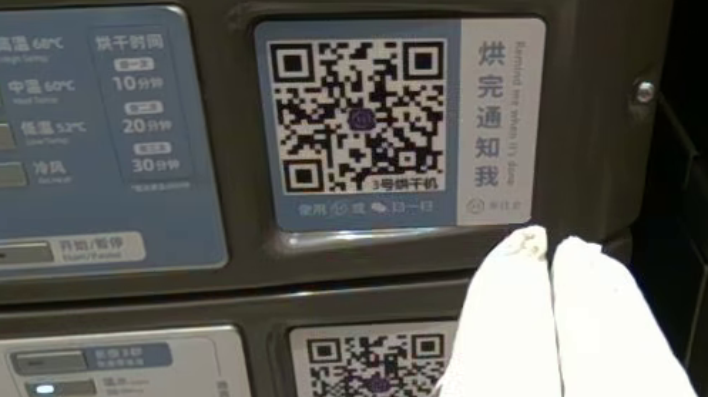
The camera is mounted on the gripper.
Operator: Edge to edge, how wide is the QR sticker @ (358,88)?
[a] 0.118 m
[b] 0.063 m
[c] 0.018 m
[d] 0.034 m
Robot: b
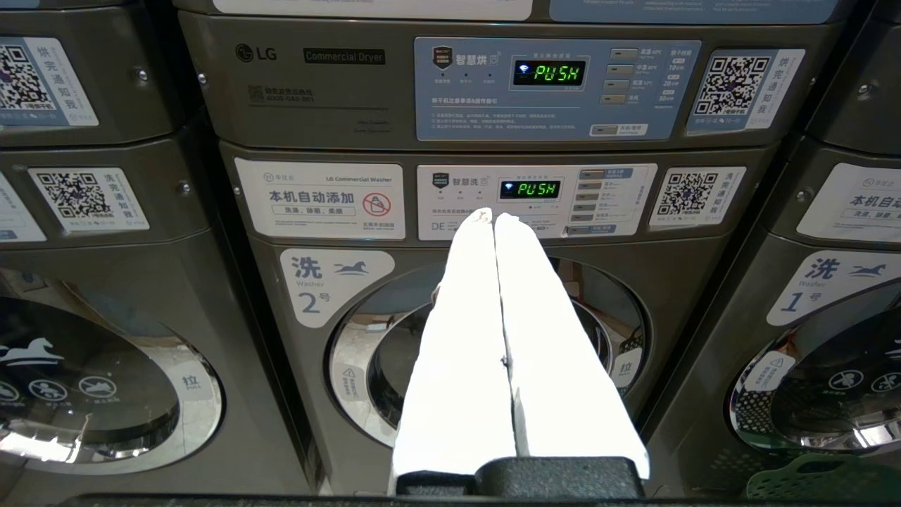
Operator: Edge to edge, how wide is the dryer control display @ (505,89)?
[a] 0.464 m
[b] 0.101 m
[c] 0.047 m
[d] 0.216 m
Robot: b
